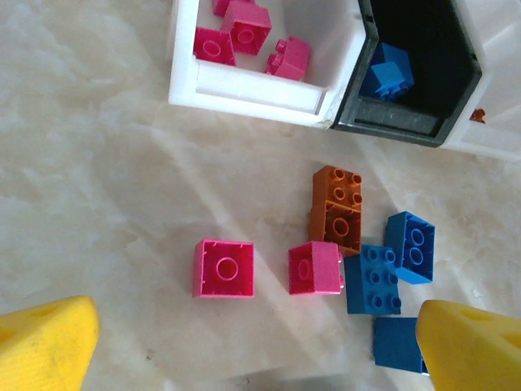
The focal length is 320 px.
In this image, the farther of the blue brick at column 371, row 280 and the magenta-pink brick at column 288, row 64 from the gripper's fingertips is the magenta-pink brick.
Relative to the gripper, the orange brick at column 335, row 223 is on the right.
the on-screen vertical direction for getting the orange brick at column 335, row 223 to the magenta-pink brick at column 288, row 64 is up
